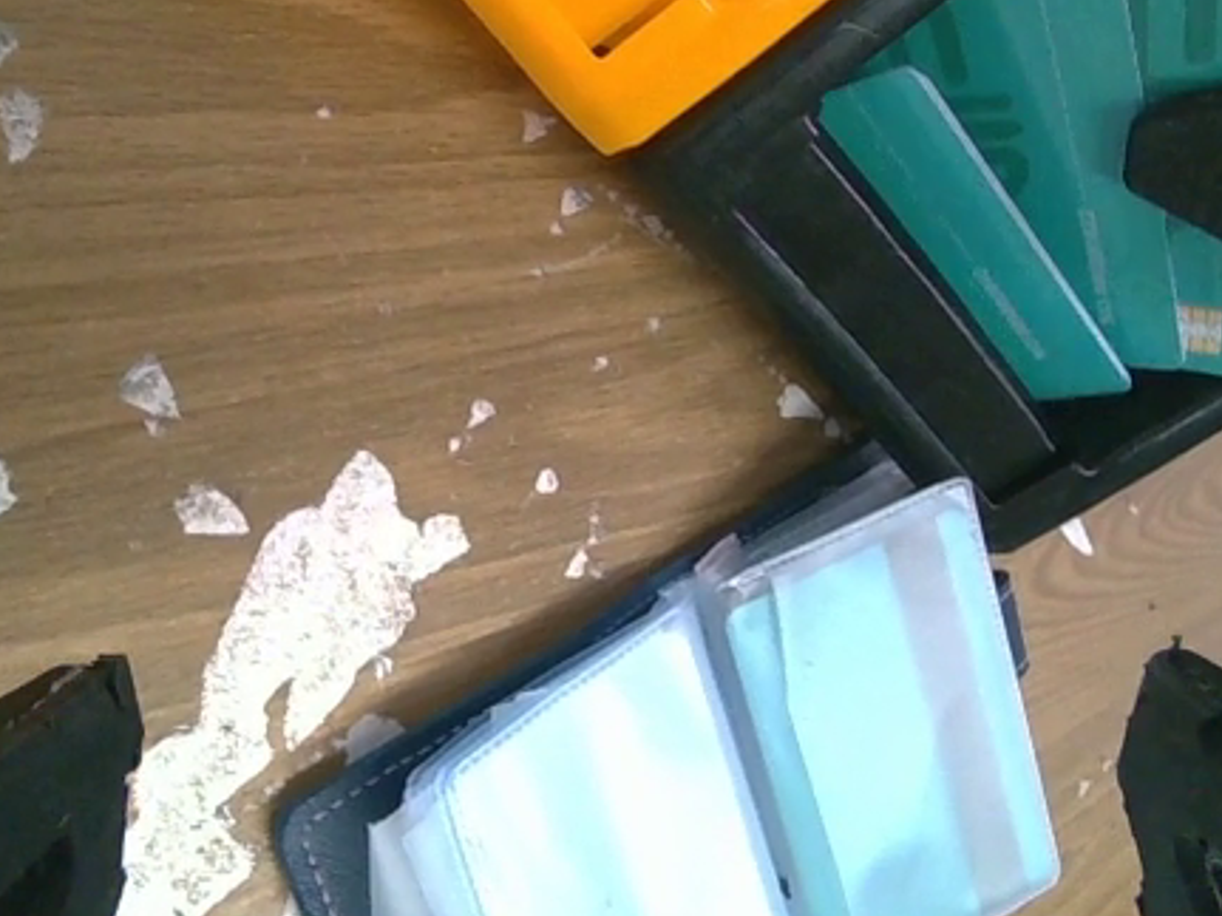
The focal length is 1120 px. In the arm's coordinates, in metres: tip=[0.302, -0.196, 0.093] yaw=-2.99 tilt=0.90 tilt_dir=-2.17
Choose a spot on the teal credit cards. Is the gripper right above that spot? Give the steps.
Teal credit cards: at (1047, 180)
Going straight down, the gripper lands at: (247, 646)
Offset right in the picture ≈ 0.118 m
Offset up in the picture ≈ 0.075 m
Picture right, in the arm's axes = (cos(yaw), sin(yaw)) = (cos(-2.99), sin(-2.99)) = (-0.989, -0.151)
Picture up, in the arm's axes = (-sin(yaw), cos(yaw)) = (0.151, -0.989)
Move = offset right × picture right + offset up × picture up = 0.118 × (-0.989, -0.151) + 0.075 × (0.151, -0.989) = (-0.105, -0.092) m
Target = tip + move = (0.302, -0.196) + (-0.105, -0.092) = (0.197, -0.288) m
Distance to move = √((-0.105)² + (-0.092)²) = 0.140 m
Lined up (within 0.02 m)? 0.140 ≥ 0.02, so no
